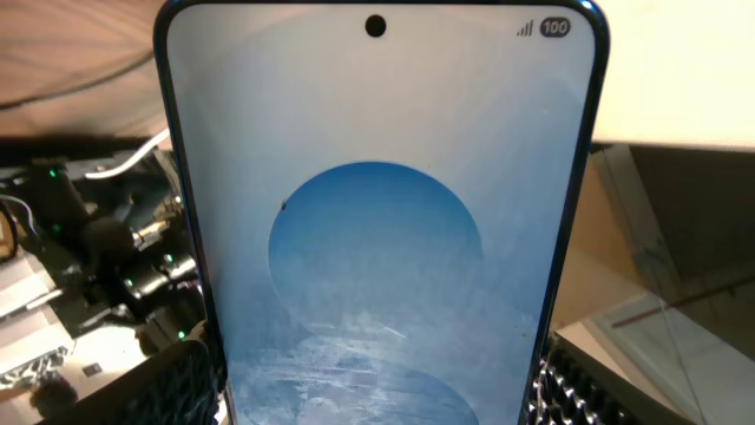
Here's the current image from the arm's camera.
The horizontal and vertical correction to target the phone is 0.001 meters right and 0.056 meters up.
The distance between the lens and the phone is 0.070 meters.
